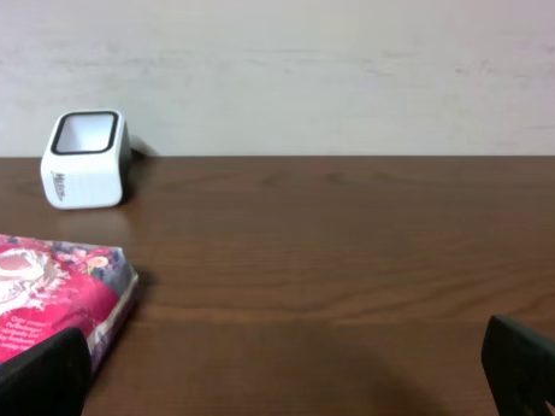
the packet separation from fingertips	23 cm
